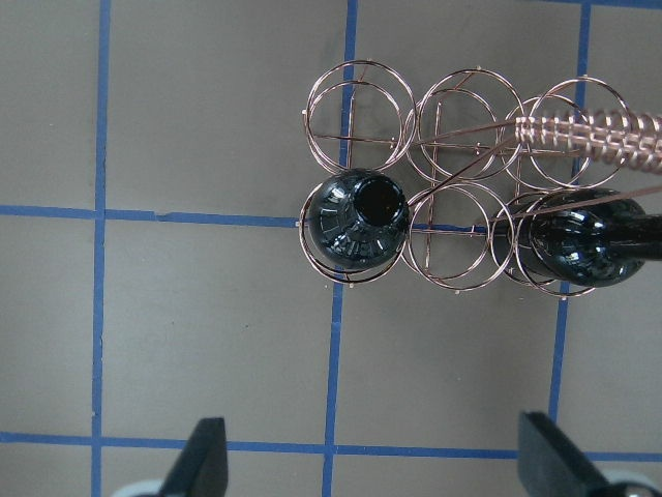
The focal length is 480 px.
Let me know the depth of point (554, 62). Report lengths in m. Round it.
0.48 m
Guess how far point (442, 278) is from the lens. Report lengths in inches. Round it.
19 in
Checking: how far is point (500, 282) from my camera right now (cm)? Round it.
50 cm
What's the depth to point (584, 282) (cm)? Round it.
34 cm
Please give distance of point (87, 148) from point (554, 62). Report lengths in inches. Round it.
19 in
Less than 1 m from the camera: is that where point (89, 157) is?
yes
